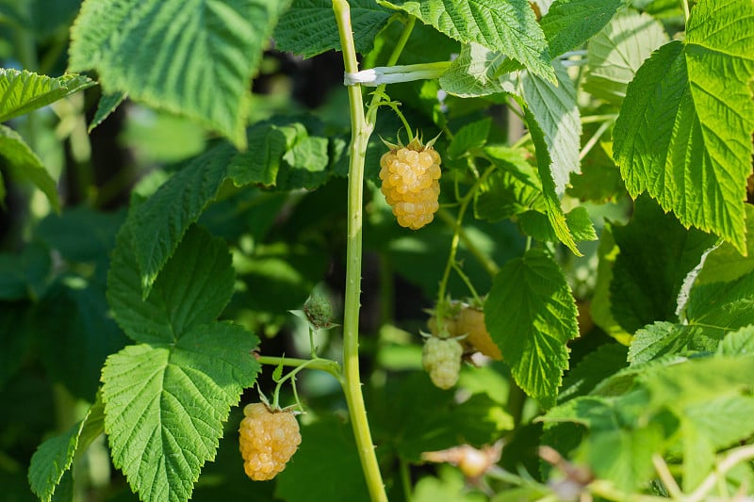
the ripe yellow raspberry at pixel <412, 183> broader than 0.2 inches
Return a boolean. Answer: True
Estimate the real-world distance between the fruit stem at pixel <455, 245> and the shaded leaf at pixel <172, 289>. A rough figure will do. Say it as you would aloud. Answer: Four inches
Width of the green leaf at pixel <533, 321> please. A rough figure will do. Say it as you would aloud. Answer: One inch
Check the length of the ripe yellow raspberry at pixel <412, 183>. A rough figure will do. Say it as you would aloud. Answer: One inch
Would the shaded leaf at pixel <172, 289> go between two walls 0.7 inches apart? Return a boolean. Answer: False
The fruit stem at pixel <455, 245> — how long is it? A rough figure will do. Say it as you would aloud. Answer: Two inches
